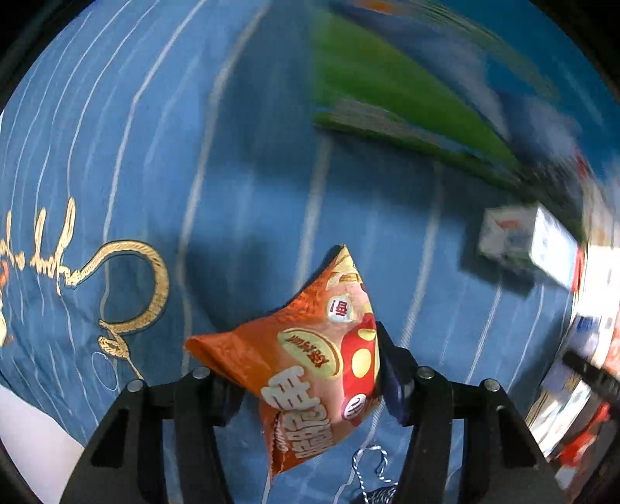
Estimate the distance that separates the surface at [213, 416] and the surface at [254, 448].
1: 16.9 cm
2: 12.0 cm
3: 23.8 cm
4: 8.5 cm
Answer: 2
I need to know: is the surface at [237, 354] over 5.6 cm from the camera?
1: Yes
2: No
Answer: 1
If you stretched a string from the surface at [484, 260] straight to the surface at [237, 354], how long would it be?
1: 26.2 cm
2: 9.7 cm
3: 15.9 cm
Answer: 3
Is the surface at [213, 416] or is the surface at [254, 448] the farther one from the camera?
1: the surface at [254, 448]
2: the surface at [213, 416]
Answer: 1
Find the real distance, not the image one, between the surface at [385, 284] and the surface at [185, 220].
1: 12.1 cm
2: 19.7 cm
Answer: 1
Report the depth value at the surface at [484, 260].
1: 13.3 cm
2: 6.7 cm
Answer: 1
Check whether the distance from the camera to the surface at [185, 220] is below 5 cm.
1: Yes
2: No
Answer: 2
